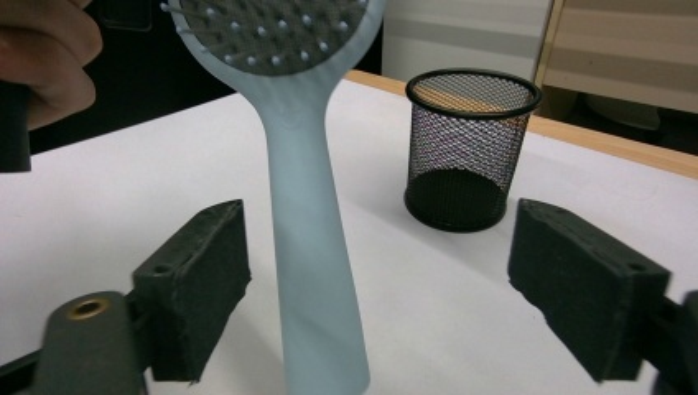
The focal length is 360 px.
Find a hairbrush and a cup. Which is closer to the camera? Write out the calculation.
Hairbrush: at (280, 46), depth ≈ 11.4 cm
Cup: at (481, 144), depth ≈ 23.0 cm
Depths: 11.4 < 23.0
Closer: hairbrush
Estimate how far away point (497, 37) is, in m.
1.32
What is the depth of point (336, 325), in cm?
12.0
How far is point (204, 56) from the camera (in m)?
0.11
